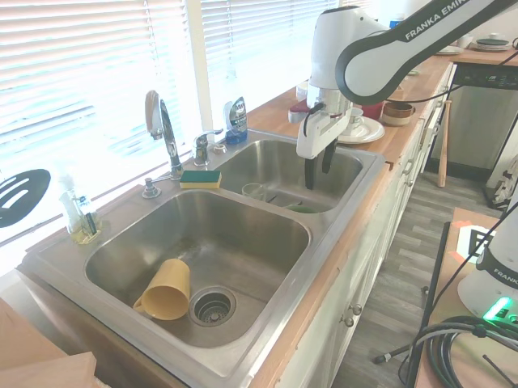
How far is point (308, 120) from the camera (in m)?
0.59
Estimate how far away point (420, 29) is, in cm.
43.4
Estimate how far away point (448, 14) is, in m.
0.42
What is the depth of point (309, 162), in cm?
67.7
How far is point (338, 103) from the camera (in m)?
0.61
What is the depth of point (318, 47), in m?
0.57
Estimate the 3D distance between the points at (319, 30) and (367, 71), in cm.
15.3
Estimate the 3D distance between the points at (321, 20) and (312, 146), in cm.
22.0
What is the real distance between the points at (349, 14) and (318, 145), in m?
0.23
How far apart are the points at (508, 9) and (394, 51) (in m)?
0.14
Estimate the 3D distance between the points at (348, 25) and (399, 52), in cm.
13.3
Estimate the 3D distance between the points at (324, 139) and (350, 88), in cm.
16.0
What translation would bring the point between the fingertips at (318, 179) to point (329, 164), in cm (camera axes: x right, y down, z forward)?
2.9, -3.6, 1.1
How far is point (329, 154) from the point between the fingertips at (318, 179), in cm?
6.3
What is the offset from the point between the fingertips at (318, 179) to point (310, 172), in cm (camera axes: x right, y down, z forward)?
-2.9, -1.1, -6.2
